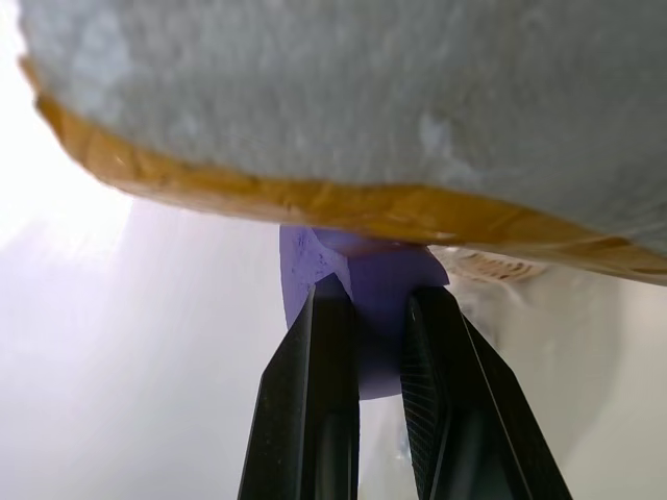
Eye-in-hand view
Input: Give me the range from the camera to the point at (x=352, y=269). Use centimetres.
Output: The depth of the point at (x=352, y=269) is 7.8 centimetres.
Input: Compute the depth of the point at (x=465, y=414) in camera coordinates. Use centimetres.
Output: Measured from the camera, the point at (x=465, y=414) is 6.1 centimetres away.
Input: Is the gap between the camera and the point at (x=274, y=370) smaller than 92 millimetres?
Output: yes
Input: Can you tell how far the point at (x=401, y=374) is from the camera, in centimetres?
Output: Relative to the camera, the point at (x=401, y=374) sits at a depth of 8.6 centimetres.
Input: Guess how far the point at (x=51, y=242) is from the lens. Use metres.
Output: The depth of the point at (x=51, y=242) is 0.465 metres.
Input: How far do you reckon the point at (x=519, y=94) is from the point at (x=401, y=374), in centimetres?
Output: The real-world distance between the point at (x=519, y=94) and the point at (x=401, y=374) is approximately 5.7 centimetres.
